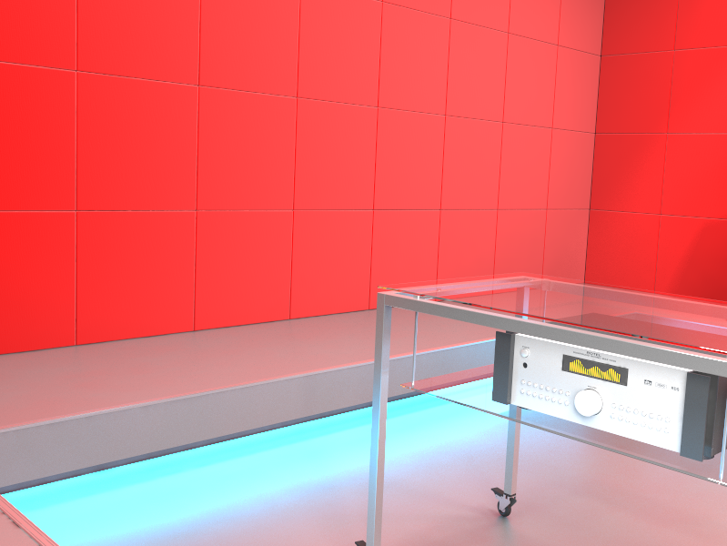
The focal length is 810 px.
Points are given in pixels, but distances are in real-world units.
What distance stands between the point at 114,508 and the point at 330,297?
1793mm

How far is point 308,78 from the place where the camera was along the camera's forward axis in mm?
3604

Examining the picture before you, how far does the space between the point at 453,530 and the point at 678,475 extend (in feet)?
3.00

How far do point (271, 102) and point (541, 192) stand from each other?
2.10m

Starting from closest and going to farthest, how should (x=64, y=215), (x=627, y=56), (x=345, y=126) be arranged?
1. (x=64, y=215)
2. (x=345, y=126)
3. (x=627, y=56)

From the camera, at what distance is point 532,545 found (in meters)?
2.09

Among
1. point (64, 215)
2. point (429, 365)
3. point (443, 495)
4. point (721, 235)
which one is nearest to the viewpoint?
point (443, 495)

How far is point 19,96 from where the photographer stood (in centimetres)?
277

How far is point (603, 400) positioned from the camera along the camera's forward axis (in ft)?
4.76

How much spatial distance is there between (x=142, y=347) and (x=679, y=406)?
2.17m

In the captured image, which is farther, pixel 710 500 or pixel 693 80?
pixel 693 80

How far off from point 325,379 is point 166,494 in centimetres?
70

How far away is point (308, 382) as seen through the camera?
2.76 metres

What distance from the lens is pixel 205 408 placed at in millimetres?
2481

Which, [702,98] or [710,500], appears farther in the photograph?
[702,98]

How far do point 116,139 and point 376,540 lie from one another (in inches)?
73.5

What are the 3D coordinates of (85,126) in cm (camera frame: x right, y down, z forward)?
(-101, -53, 294)

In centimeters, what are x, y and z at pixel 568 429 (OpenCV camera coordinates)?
(38, 29, 151)

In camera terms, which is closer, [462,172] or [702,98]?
[462,172]

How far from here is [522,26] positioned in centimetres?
461

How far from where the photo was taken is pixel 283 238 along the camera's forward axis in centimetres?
362

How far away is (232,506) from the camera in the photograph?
7.41 feet

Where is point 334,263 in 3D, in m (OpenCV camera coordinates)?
(-0.14, -0.05, 3.84)
